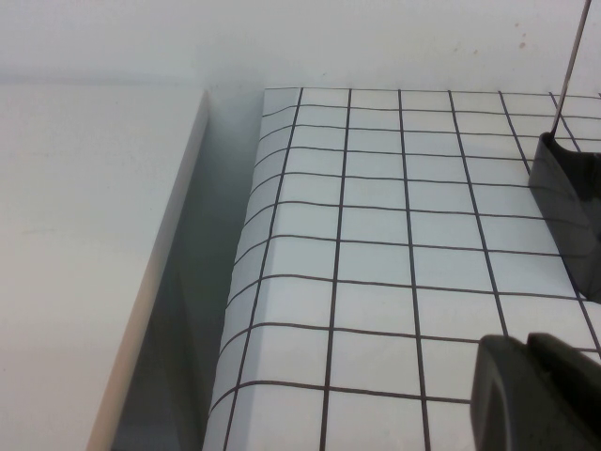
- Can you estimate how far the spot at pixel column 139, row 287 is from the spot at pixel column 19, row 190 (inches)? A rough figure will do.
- 6 in.
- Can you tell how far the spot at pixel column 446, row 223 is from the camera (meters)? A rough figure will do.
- 0.40 m.
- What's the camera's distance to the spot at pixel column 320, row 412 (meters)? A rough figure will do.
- 0.28 m.
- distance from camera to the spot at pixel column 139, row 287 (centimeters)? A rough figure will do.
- 35 cm.
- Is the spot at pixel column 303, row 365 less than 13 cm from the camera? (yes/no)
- No.
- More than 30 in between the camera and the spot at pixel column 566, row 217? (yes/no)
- No.
